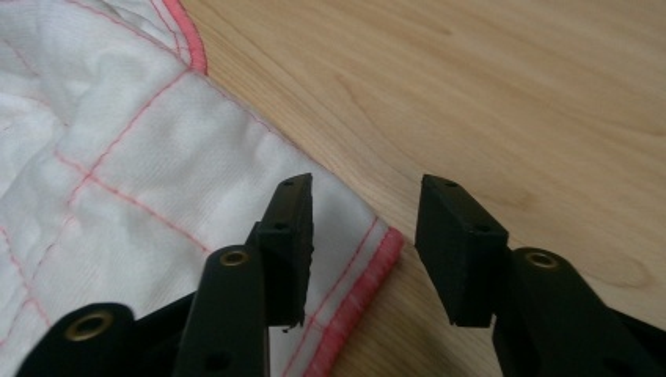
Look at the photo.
The distance from the camera to the surface at (283, 300) is 2.9 inches.
Of the surface at (291, 352) and the surface at (627, 150), nearest the camera position is the surface at (291, 352).
distance from the surface at (18, 156) to the surface at (74, 68) is roughly 1.8 inches
The surface at (175, 285) and the hem at (357, 303) sit about 2.5 inches from each other.
Of the two, the surface at (636, 139) and the hem at (357, 303), the farther is the surface at (636, 139).
The surface at (74, 68) sits deeper in the scene than the surface at (175, 285), by 1.4 inches.
The camera is separated from the surface at (18, 156) by 5.8 inches.
